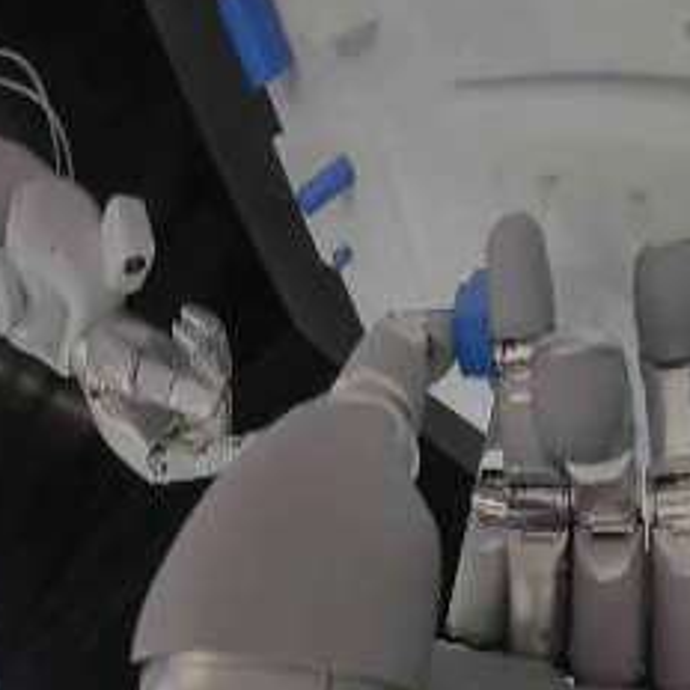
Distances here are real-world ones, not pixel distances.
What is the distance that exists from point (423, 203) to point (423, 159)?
0.98 inches

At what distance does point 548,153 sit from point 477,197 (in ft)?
0.164

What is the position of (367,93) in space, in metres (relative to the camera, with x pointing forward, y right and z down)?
(0.220, 0.009, -0.114)

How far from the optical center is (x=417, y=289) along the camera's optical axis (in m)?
0.276

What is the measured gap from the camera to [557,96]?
0.122 metres

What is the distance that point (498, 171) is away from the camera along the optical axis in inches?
6.46

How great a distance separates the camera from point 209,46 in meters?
0.407

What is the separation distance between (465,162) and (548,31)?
2.93 inches

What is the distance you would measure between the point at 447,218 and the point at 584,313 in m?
0.087

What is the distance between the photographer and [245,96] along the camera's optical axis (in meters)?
0.391

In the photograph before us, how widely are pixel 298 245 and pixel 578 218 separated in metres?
0.381

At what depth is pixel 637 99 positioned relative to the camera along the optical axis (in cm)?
9.7

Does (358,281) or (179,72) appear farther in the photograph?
(179,72)

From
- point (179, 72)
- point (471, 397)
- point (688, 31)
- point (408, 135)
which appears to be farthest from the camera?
point (179, 72)

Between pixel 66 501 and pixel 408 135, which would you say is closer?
pixel 408 135

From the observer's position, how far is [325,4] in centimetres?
16.8

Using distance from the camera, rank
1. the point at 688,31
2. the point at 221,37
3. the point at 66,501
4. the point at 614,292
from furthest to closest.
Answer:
1. the point at 66,501
2. the point at 221,37
3. the point at 614,292
4. the point at 688,31

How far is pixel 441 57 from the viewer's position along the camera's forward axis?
159mm

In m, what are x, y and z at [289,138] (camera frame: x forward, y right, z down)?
(0.323, -0.048, -0.134)

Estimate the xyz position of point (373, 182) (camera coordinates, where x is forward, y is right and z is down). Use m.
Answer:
(0.246, 0.015, -0.080)

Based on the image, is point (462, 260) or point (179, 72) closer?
point (462, 260)

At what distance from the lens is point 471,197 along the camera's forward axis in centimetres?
18.8

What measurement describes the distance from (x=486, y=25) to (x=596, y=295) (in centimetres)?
9.5
